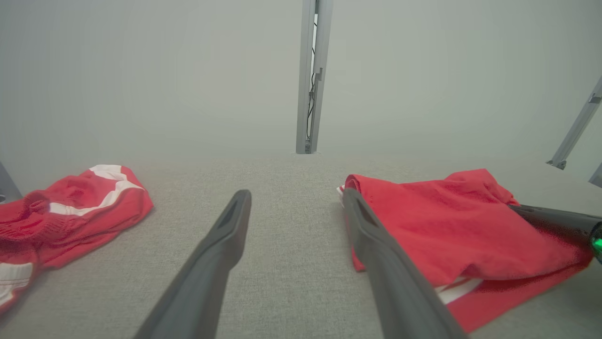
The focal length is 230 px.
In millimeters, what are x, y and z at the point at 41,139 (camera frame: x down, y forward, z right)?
(-119, 650, -770)

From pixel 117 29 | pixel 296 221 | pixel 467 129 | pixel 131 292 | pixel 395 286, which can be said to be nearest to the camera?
pixel 395 286

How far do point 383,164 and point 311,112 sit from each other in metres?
0.356

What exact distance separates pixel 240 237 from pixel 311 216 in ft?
0.668

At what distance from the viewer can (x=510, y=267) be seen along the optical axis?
20.0cm

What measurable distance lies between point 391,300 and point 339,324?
0.143 meters

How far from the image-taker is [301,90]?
2.179ft

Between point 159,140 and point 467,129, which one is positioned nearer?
point 159,140

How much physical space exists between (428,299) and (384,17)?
2.388ft

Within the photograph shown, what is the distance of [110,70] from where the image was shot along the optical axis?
0.582 meters

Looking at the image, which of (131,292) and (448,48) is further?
(448,48)

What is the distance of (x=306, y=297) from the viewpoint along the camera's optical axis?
0.640ft

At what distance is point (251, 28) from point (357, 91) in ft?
1.099

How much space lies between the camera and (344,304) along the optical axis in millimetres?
192

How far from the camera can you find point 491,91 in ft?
2.349

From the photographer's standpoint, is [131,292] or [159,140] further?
[159,140]

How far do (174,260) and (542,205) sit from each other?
1.632ft

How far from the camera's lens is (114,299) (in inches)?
7.29

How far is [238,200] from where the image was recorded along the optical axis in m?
0.093

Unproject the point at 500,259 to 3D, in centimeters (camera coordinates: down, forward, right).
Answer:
(7.3, 20.3, 18.2)

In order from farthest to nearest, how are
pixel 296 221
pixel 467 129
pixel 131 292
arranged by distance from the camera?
pixel 467 129
pixel 296 221
pixel 131 292

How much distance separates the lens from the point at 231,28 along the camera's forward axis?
0.567 meters

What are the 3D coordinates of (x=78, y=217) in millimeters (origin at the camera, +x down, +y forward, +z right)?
(38, 219, -218)
